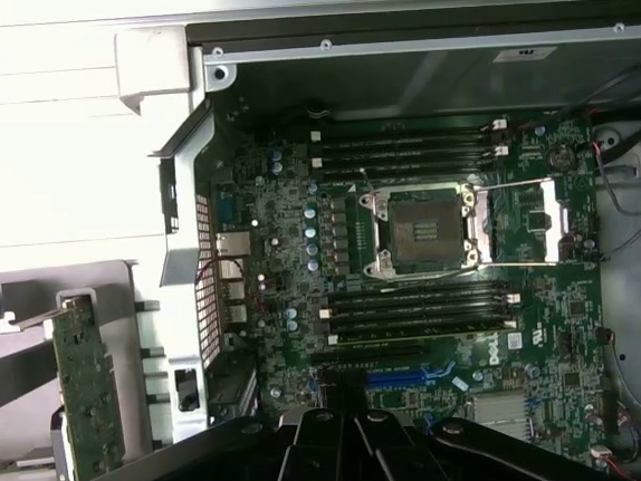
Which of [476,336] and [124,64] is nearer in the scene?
[124,64]

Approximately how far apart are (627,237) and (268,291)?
11.89 inches

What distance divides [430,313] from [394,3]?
254mm

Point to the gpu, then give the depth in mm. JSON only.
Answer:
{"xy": [85, 393], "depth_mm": 302}

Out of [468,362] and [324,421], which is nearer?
[324,421]

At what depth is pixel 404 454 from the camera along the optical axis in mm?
88

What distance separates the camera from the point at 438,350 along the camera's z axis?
1.157 feet

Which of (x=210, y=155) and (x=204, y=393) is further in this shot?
(x=210, y=155)

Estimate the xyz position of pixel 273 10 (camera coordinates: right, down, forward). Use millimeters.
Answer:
(-39, -190, 366)

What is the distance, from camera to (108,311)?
1.114 ft

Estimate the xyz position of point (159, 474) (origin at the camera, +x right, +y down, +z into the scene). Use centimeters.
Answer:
(-3.1, 4.5, 8.2)

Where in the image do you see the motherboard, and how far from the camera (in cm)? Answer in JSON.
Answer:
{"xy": [285, 314], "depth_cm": 34.8}

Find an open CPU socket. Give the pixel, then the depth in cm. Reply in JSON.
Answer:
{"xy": [418, 232], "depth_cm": 35.1}

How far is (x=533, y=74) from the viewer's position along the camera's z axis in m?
0.278

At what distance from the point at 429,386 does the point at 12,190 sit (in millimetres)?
382

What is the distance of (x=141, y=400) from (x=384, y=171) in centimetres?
27.7

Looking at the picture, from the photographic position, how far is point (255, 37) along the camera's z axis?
201 millimetres

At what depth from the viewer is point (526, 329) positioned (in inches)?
13.98

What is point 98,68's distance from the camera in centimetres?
36.5

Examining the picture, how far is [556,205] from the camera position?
301mm
